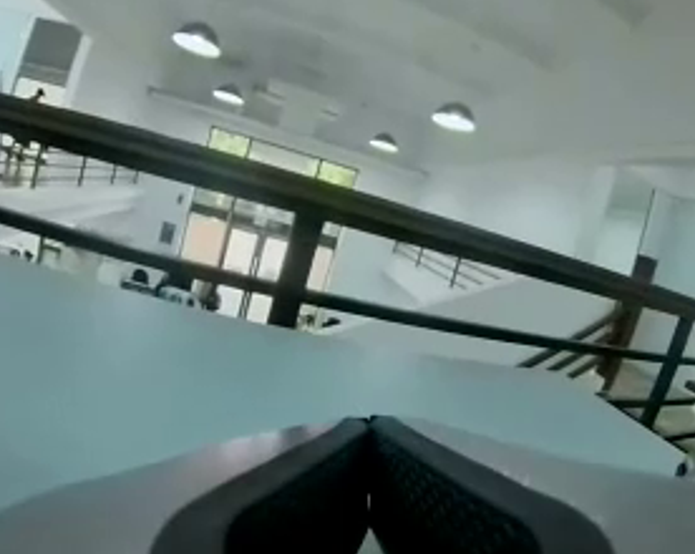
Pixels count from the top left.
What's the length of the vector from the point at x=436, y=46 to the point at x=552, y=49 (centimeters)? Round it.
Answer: 157 centimeters
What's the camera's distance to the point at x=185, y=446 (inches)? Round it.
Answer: 14 inches
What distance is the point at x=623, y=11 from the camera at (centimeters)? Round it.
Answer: 269 centimeters
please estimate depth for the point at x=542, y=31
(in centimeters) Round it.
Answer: 354 centimeters
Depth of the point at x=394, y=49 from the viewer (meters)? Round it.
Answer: 4.86 meters
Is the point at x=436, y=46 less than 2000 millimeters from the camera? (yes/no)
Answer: no
